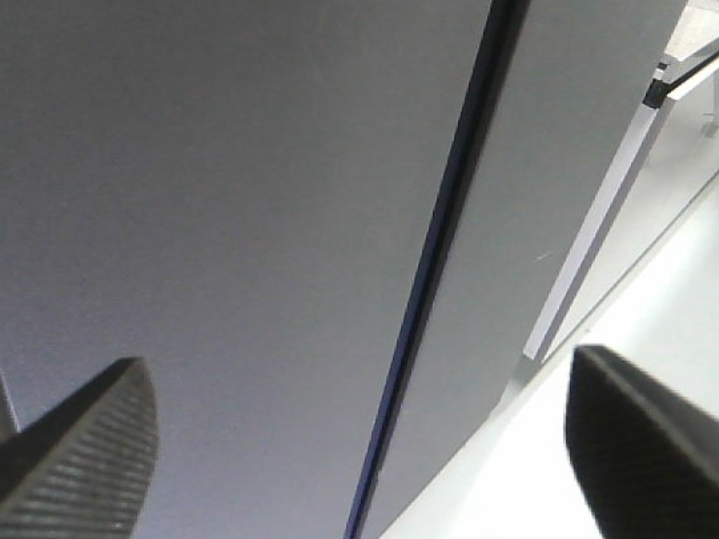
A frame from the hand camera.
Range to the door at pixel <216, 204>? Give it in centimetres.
36.3 cm.
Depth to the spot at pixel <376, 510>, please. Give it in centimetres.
104.9 cm.
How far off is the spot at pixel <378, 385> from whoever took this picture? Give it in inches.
29.2 in.
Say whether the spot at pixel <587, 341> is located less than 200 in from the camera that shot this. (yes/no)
Yes.
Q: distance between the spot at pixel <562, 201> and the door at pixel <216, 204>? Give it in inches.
24.7 in.
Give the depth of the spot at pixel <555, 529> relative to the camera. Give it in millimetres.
1315 mm.
